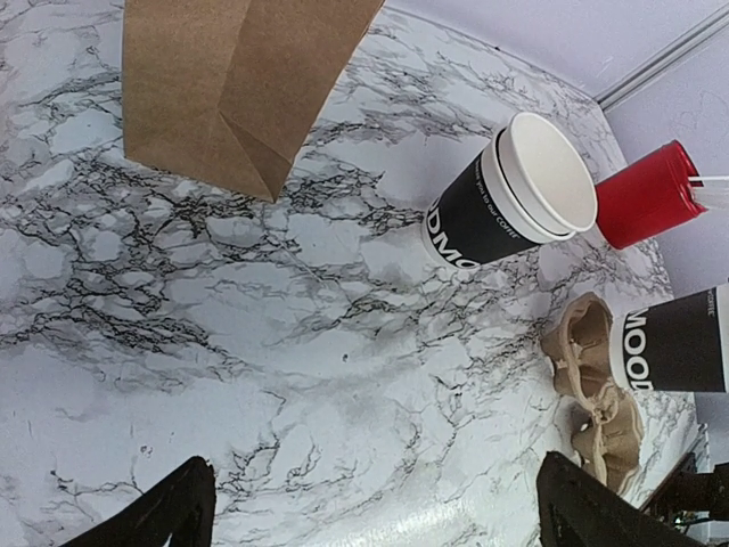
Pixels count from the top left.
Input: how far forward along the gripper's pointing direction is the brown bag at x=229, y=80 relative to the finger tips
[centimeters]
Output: 14.0 cm
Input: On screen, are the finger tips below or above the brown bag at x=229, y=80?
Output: below
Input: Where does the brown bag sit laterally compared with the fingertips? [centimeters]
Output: 7.6 cm to the left
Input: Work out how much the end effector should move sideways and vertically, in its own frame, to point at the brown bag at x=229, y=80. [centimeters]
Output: 7.6 cm to the left / 11.0 cm up
